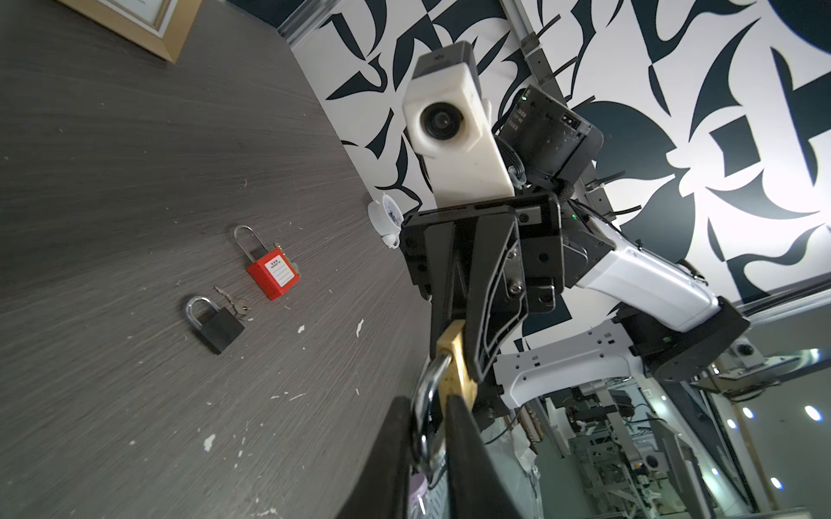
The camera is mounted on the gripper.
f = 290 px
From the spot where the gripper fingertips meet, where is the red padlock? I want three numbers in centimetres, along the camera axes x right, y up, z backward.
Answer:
(-17.5, 2.6, -23.9)
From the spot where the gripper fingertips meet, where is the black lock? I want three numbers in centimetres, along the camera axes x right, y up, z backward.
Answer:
(-18.7, -1.8, -17.1)
